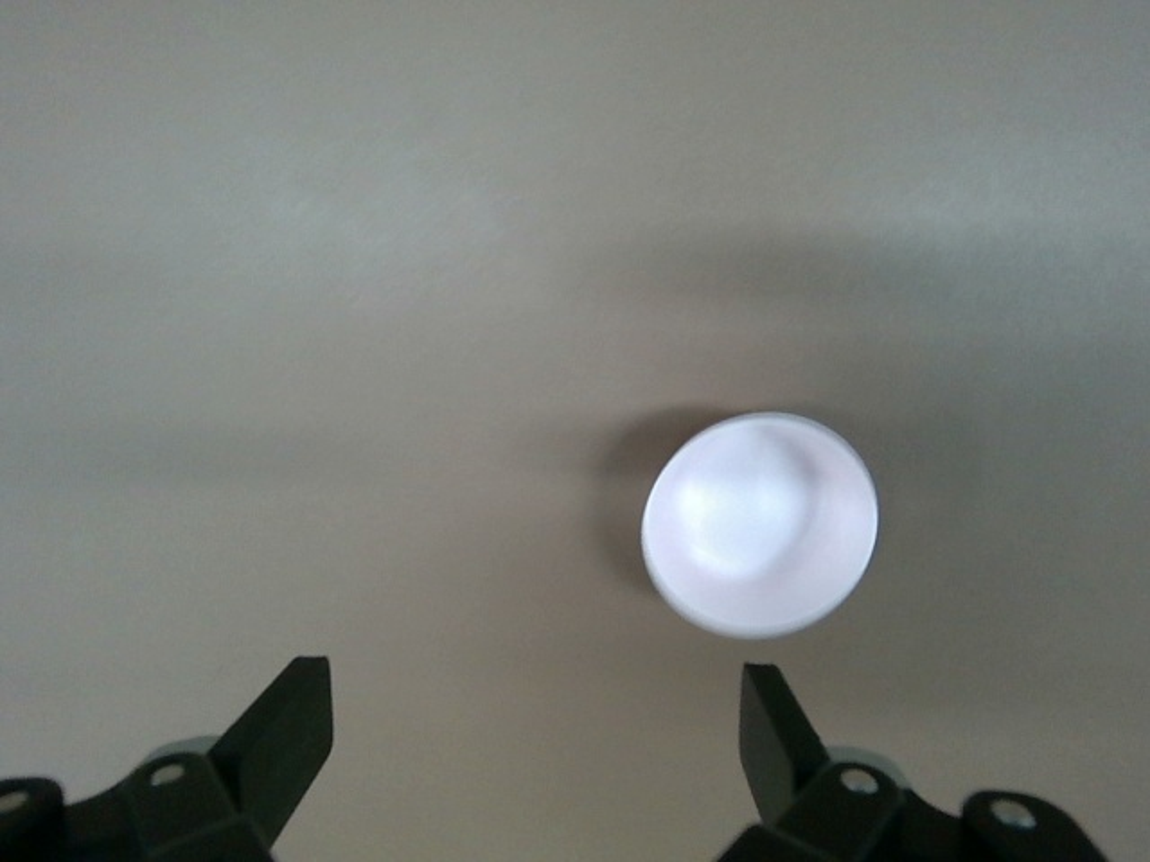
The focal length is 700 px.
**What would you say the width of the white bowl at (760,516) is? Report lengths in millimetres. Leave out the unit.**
124

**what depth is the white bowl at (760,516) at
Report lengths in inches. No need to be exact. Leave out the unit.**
16

